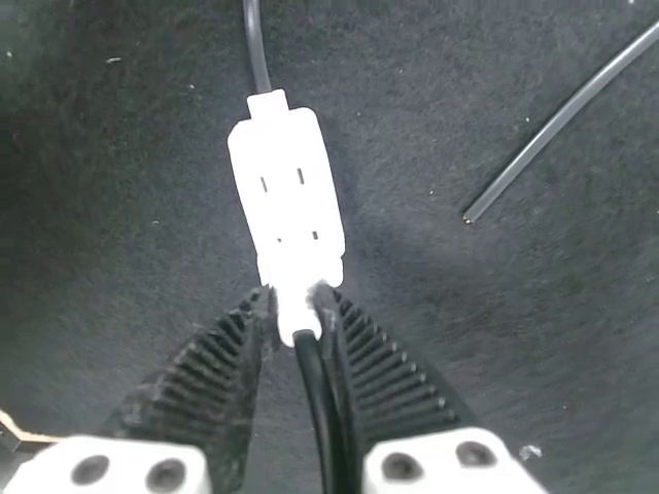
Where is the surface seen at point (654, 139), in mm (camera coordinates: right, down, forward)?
(111, -34, 158)

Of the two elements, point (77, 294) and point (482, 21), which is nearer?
point (482, 21)

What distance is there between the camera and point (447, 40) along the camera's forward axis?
0.145 m

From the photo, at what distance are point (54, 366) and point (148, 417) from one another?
0.140 metres

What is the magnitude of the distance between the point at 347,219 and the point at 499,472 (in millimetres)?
108

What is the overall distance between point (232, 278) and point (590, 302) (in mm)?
140

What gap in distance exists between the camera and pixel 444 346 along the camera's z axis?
0.193 metres

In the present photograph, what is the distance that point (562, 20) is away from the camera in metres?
0.143

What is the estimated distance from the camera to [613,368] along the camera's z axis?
19.7 cm

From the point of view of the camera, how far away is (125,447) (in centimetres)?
7.6

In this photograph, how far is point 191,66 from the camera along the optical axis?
0.486ft

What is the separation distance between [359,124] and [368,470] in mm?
112

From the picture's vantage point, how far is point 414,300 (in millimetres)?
183

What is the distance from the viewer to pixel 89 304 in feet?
0.605

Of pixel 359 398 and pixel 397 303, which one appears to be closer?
pixel 359 398

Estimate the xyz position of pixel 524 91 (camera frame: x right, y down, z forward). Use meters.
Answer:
(0.065, -0.048, 0.151)

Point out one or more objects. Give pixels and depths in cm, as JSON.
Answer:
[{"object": "plug", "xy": [291, 312], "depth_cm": 12.8}]

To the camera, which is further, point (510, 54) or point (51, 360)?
point (51, 360)
